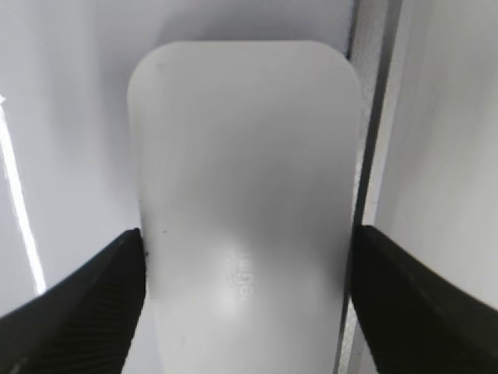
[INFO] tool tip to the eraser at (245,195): 1in
